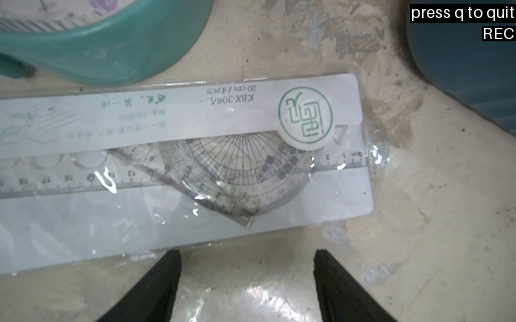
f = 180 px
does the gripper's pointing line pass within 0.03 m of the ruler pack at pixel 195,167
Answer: Nope
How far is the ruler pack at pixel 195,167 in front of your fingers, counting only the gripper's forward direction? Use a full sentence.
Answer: Only counting the approach direction, the ruler pack at pixel 195,167 is forward of the fingertip plane by 0.020 m.
